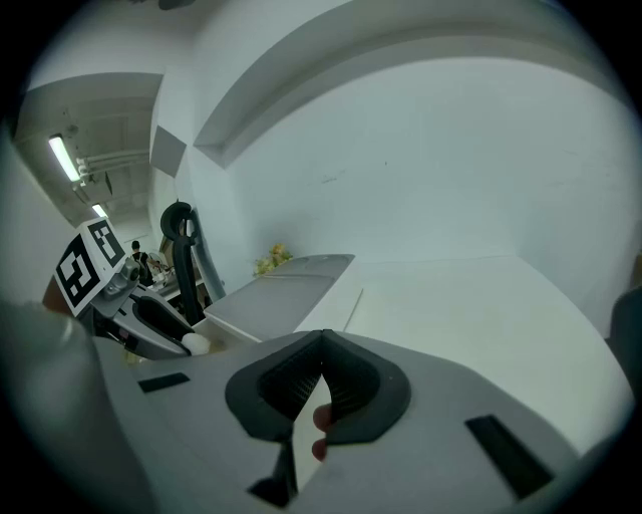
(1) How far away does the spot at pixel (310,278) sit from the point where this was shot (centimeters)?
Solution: 25.4 cm
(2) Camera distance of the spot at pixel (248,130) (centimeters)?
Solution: 50.6 cm
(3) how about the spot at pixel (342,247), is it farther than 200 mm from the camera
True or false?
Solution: true
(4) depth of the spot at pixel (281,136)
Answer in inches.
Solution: 17.8 in
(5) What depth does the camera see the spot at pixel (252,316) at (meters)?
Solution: 0.177 m
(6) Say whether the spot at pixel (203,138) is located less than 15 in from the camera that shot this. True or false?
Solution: false
